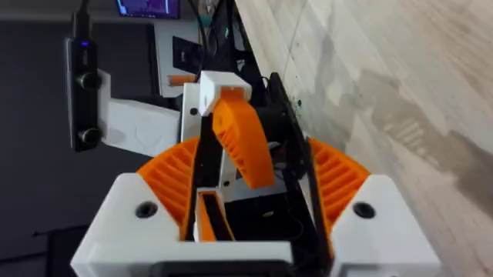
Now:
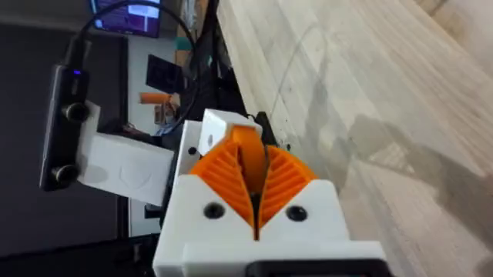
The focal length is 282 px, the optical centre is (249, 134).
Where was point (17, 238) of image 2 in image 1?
[73, 214]
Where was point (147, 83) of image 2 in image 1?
[174, 64]
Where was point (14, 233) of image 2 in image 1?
[70, 210]
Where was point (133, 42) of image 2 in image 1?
[159, 27]
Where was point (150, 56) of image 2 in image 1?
[174, 38]
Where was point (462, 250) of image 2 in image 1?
[460, 181]
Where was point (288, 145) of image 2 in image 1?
[299, 101]
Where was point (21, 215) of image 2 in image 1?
[74, 193]
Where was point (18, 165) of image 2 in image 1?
[67, 150]
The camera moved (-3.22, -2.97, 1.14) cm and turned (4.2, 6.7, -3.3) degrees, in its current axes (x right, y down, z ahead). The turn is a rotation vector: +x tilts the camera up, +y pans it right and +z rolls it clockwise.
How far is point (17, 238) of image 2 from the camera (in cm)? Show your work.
In image 1: (73, 214)
Lens distortion: small
With the camera's turn undone = (73, 214) rotated by (-4.2, -6.7, 3.3) degrees = (13, 233)
Parallax in y = 233 - 238 = -5 px, too small to triangulate
Depth ~ 156.9 cm
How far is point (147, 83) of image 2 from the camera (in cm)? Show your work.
In image 1: (174, 64)
Lens distortion: small
With the camera's turn undone = (174, 64) rotated by (-4.2, -6.7, 3.3) degrees = (143, 78)
Parallax in y = 78 - 83 = -5 px, too small to triangulate
Depth ~ 155.8 cm
